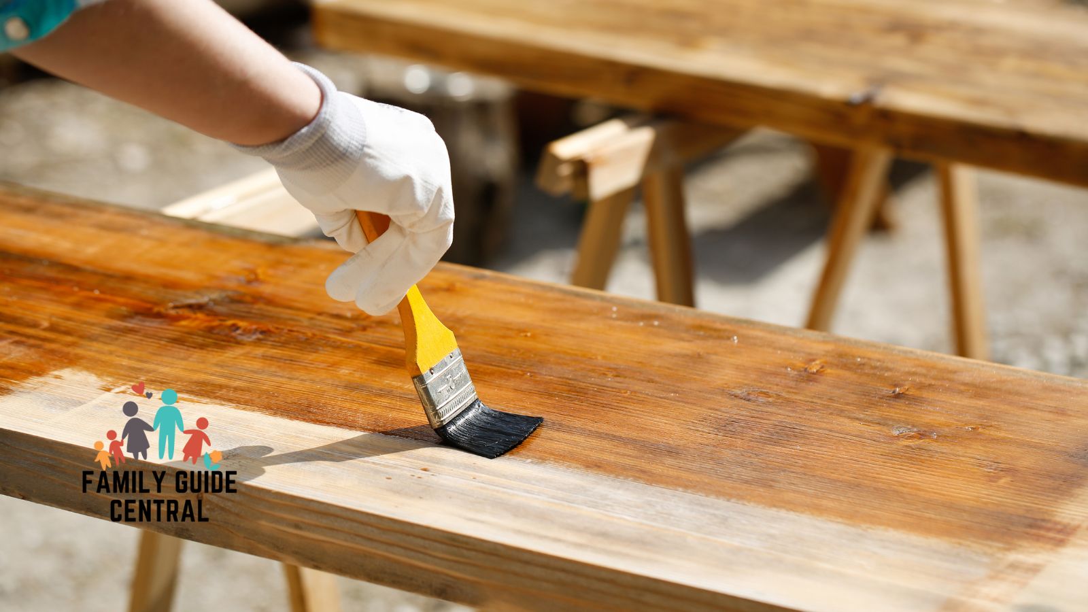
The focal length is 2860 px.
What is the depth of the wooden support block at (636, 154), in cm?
271.2
